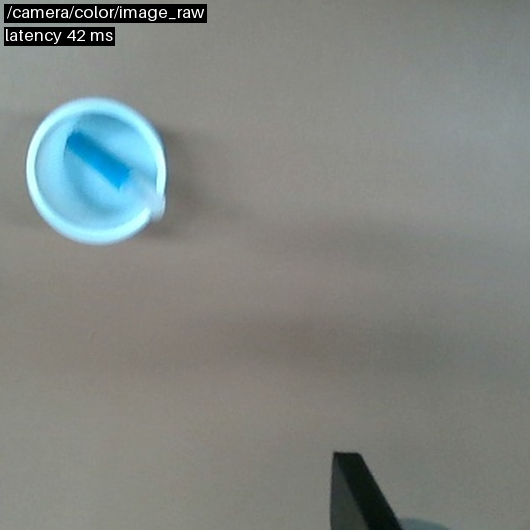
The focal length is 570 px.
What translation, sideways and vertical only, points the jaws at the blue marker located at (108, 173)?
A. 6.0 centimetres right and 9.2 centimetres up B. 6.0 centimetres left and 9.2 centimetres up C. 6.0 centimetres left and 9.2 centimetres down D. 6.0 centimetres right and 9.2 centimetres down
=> B.
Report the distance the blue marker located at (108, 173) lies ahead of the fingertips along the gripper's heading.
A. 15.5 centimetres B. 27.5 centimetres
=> B.
